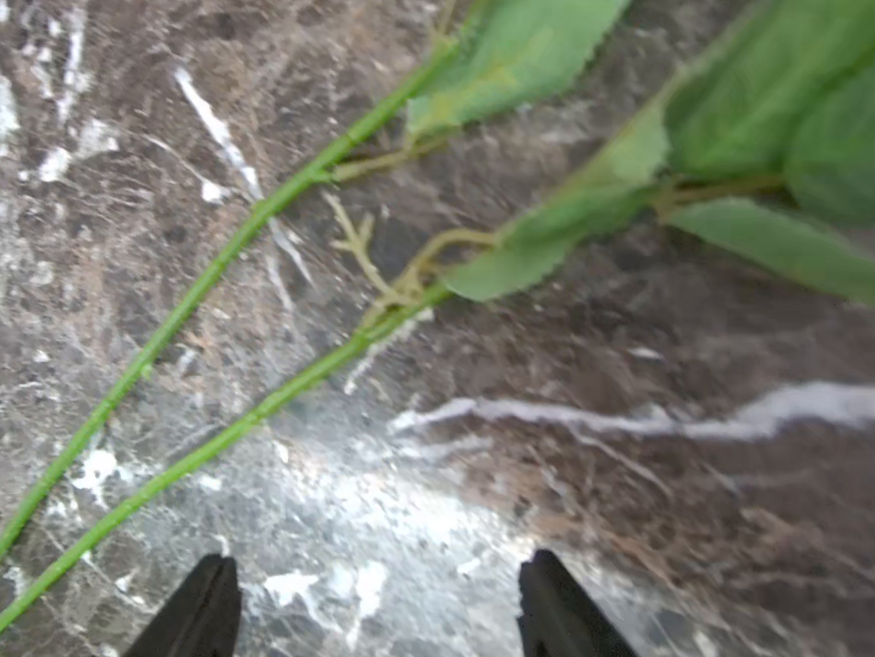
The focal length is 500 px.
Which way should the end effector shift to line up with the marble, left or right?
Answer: left
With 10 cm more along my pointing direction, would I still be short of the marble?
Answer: yep
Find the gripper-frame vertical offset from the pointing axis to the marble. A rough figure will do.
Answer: up by 8 cm
